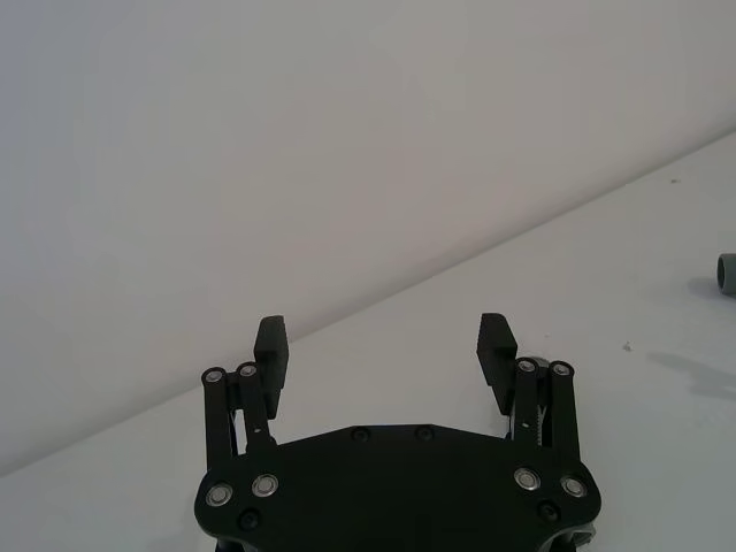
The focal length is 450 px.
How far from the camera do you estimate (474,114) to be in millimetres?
404

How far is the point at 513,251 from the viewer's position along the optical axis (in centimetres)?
43.1

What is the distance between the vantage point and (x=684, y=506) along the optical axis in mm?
212

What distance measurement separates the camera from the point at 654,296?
13.69 inches

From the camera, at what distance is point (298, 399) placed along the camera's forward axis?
0.324 m

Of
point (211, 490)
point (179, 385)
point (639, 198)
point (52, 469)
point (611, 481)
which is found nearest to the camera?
point (211, 490)

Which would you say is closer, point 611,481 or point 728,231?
point 611,481

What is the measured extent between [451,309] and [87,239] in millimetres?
277

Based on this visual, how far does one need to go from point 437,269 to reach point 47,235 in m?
0.326

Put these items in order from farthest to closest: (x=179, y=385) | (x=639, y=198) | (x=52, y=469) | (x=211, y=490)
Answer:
(x=639, y=198), (x=179, y=385), (x=52, y=469), (x=211, y=490)

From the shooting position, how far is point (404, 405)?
29.9 centimetres

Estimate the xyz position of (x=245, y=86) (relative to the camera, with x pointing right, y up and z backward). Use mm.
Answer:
(-85, 133, -314)

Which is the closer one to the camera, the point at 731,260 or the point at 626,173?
the point at 731,260

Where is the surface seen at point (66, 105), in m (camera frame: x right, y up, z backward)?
(-0.185, 0.106, -0.276)

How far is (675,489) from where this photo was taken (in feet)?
0.721

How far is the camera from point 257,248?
37.6 centimetres

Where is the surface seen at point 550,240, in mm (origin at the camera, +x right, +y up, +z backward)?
(178, 36, -437)

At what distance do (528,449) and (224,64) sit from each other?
301mm

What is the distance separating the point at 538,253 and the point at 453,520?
37.2 cm

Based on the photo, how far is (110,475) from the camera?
0.973 feet

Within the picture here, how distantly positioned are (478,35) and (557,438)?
0.353 m

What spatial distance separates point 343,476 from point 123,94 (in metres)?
0.290
